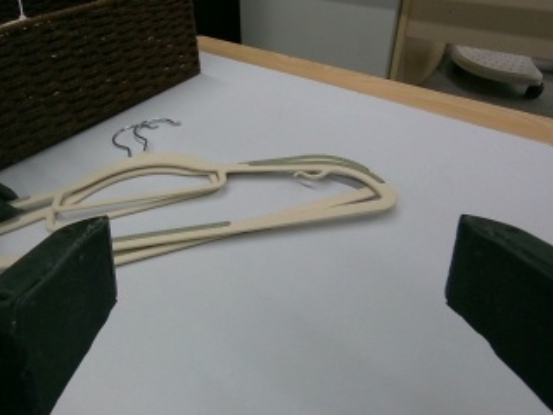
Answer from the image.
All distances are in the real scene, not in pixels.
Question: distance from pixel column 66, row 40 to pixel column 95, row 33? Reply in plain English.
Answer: Roughly 3.3 centimeters in a straight line.

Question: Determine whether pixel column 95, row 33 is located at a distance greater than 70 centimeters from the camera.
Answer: no

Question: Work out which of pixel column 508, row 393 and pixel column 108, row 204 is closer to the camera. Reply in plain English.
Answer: Pixel column 508, row 393, it seems.

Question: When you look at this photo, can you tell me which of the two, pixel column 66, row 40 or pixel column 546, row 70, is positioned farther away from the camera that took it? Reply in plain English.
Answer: Pixel column 546, row 70.

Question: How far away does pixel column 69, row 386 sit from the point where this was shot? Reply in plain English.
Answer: Somewhere near 20.6 centimeters.

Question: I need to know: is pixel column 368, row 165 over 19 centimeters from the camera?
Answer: yes

